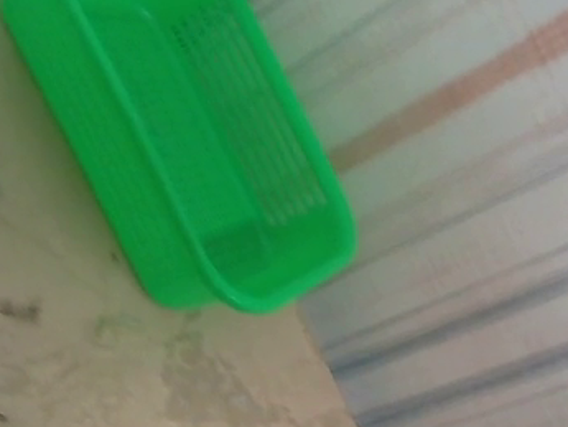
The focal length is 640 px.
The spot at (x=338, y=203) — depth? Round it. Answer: Looks like 68 cm.
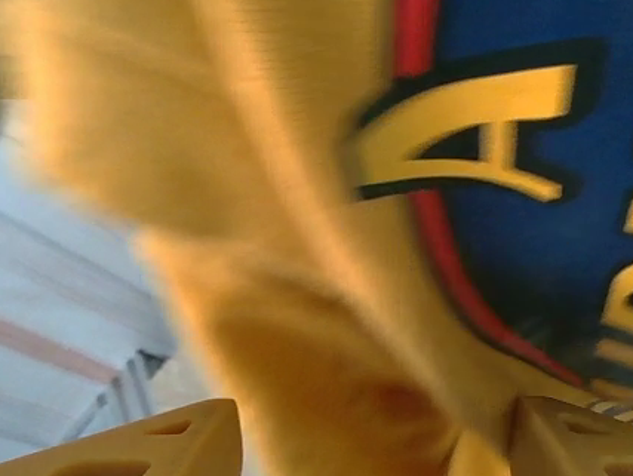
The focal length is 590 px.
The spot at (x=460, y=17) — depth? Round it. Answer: Looks like 5 cm.
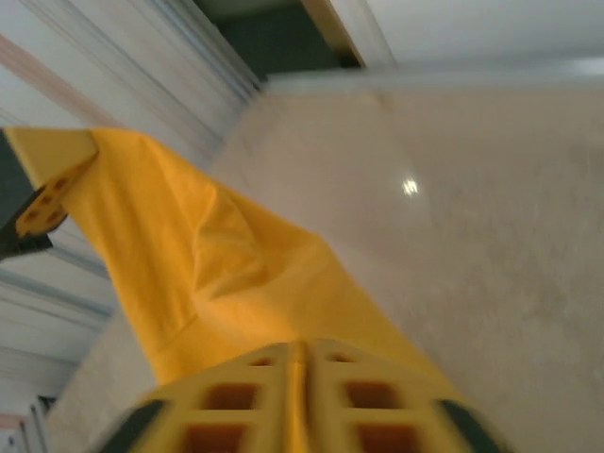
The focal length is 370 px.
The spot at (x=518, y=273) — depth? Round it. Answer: Looks like 32 cm.
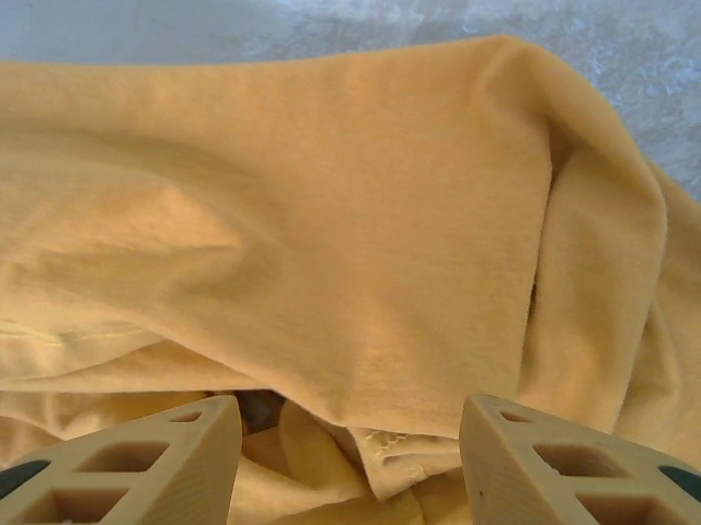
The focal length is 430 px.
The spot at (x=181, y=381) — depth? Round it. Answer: Looks like 14 cm.
